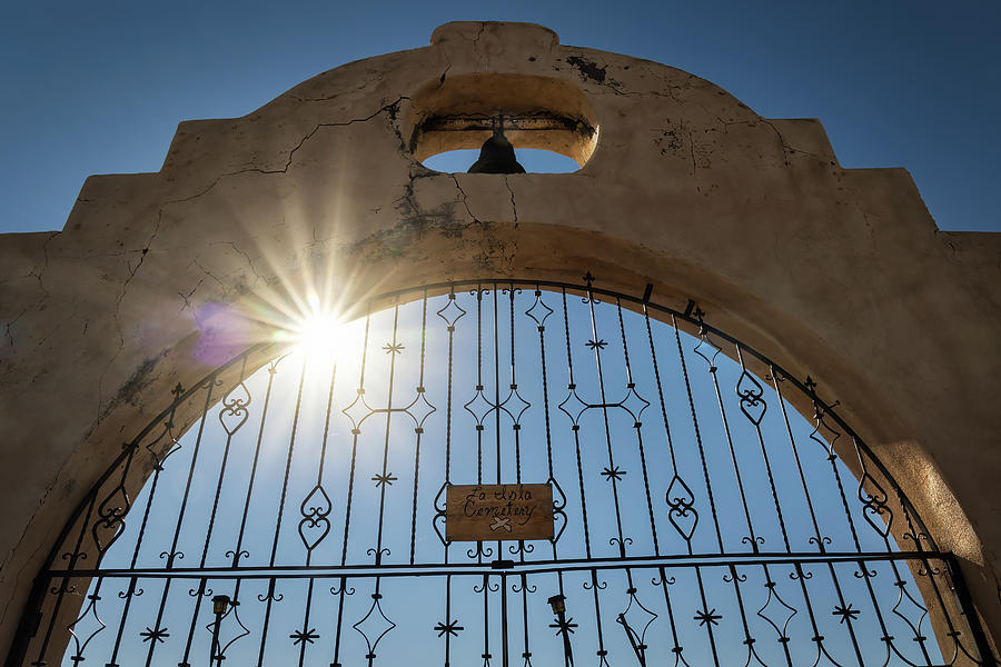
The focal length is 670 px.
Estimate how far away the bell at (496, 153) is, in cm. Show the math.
Opposite edges: (467, 170), (525, 170)
Real size ≈ 38.4 cm
Apparent size = 525 - 467 = 58 px
Distance from the camera = focal length × real size / apparent size = 670 × 38.4 / 58 = 443.6 cm
